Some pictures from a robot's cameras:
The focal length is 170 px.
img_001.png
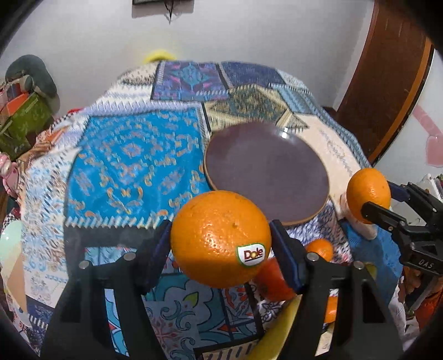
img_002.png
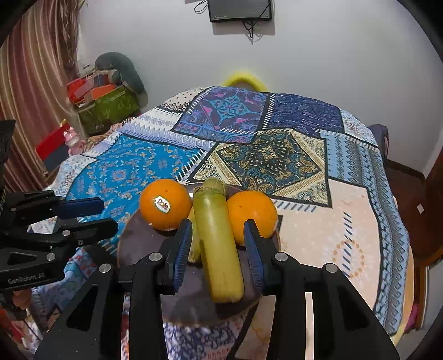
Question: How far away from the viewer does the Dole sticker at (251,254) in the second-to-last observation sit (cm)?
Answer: 8.4 centimetres

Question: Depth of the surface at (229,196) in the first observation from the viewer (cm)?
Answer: 10.9 centimetres

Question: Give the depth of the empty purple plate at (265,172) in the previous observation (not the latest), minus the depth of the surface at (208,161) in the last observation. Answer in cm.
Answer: -8.0 centimetres

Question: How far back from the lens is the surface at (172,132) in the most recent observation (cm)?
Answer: 39.3 centimetres

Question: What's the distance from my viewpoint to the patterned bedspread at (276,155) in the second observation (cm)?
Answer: 29.5 centimetres

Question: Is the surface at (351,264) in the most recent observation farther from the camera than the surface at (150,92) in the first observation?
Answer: No

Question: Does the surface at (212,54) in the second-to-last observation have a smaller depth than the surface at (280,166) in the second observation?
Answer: No

